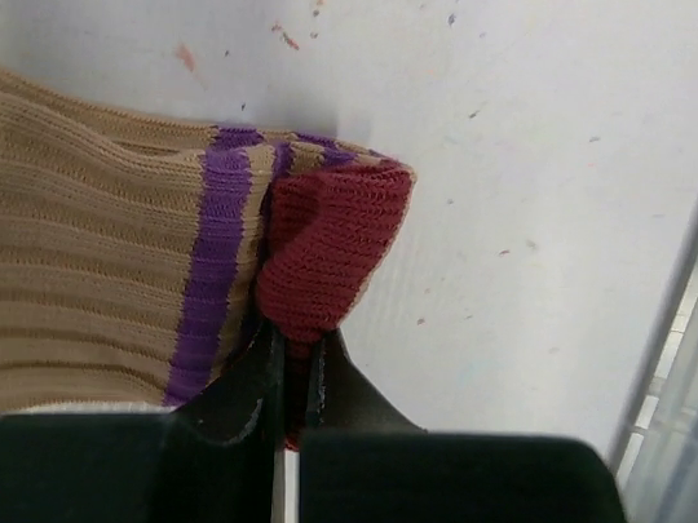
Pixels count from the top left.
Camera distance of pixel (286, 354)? around 11.4 centimetres
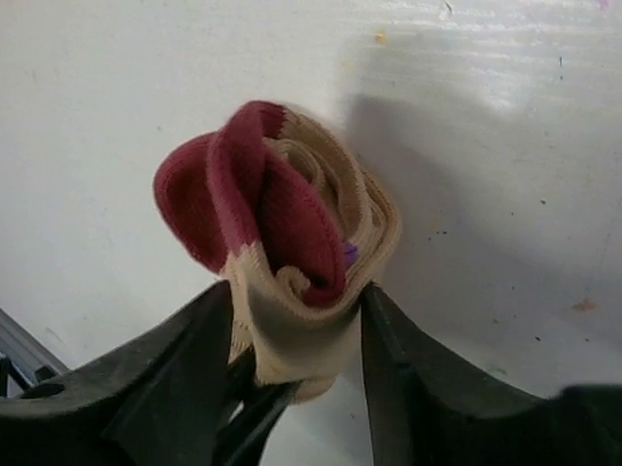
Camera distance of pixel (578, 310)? around 14.3 centimetres
